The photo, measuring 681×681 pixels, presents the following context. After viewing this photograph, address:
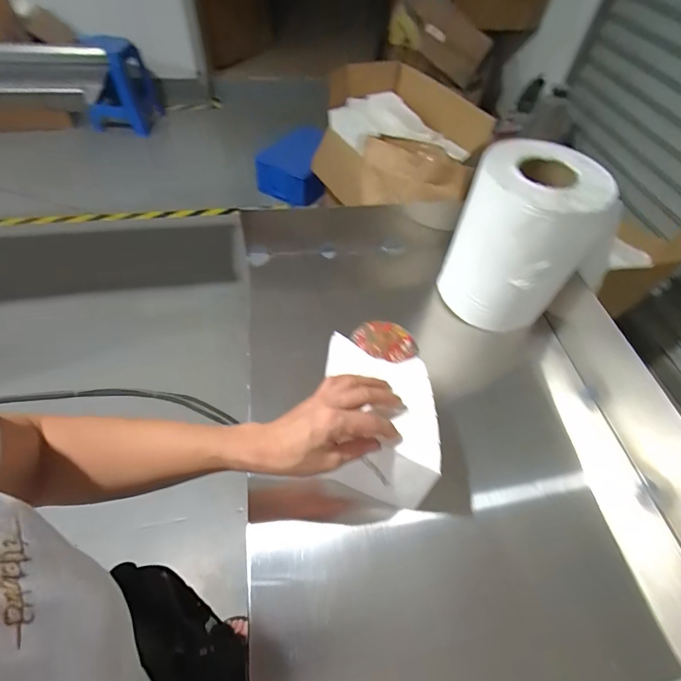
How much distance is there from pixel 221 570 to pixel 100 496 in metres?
1.039

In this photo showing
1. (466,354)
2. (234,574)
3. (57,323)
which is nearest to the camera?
(466,354)

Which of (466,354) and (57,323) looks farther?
(57,323)

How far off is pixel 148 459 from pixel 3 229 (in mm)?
2578

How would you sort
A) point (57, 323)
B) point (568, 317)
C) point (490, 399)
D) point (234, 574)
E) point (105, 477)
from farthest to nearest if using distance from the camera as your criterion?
1. point (57, 323)
2. point (234, 574)
3. point (490, 399)
4. point (568, 317)
5. point (105, 477)

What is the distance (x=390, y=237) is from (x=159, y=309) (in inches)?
59.14

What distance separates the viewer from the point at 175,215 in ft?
7.508

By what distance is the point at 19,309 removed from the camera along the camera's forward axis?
1719 mm

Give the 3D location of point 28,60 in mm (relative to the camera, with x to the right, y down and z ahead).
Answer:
(-954, -854, 1191)

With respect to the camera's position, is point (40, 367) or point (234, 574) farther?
point (40, 367)

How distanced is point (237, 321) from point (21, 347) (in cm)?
94.5

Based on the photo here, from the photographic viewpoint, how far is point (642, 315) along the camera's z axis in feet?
5.735

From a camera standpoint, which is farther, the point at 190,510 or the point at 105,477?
the point at 190,510

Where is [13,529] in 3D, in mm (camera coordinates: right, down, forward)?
(-174, 101, 208)

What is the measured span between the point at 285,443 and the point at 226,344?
5.648 feet

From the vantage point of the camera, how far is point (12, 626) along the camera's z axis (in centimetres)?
18.4

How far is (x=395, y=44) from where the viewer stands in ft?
6.857

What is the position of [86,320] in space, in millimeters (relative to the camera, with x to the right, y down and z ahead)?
(-1190, -94, 1831)

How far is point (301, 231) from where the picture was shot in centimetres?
69.2

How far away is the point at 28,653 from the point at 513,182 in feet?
1.927

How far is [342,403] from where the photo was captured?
0.373 meters

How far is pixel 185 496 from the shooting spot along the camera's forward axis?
1.302 m

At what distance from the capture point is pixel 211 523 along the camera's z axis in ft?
4.209
